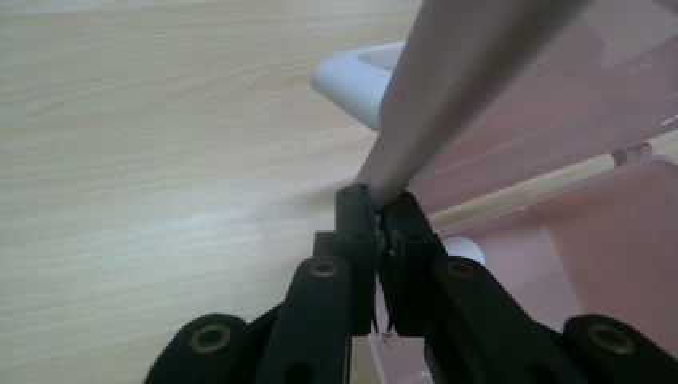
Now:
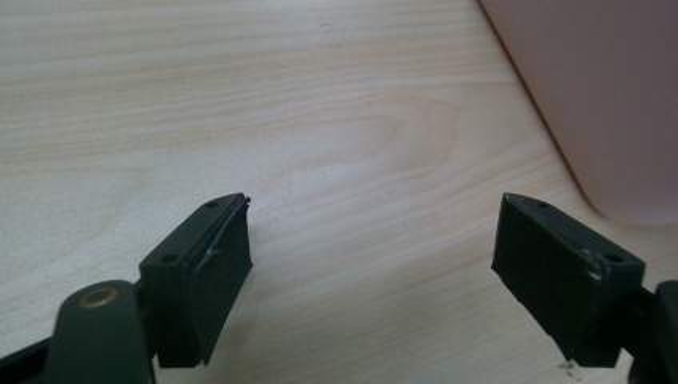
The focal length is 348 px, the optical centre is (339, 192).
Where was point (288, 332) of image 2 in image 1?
out of view
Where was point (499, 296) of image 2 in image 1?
out of view
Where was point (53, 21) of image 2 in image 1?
[101, 318]
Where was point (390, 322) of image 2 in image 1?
out of view
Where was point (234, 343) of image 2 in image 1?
out of view
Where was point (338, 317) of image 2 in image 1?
out of view
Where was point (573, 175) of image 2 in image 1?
out of view
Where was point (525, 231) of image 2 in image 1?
on the gripper
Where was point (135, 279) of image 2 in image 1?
out of view
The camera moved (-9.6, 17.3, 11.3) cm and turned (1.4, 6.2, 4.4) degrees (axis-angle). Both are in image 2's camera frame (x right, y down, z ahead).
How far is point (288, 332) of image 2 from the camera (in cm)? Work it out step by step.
Match in image 1: out of view, so can't triangulate
Estimated depth ~ 11.1 cm
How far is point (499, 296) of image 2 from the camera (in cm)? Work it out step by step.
Match in image 1: out of view, so can't triangulate
Estimated depth ~ 13.1 cm
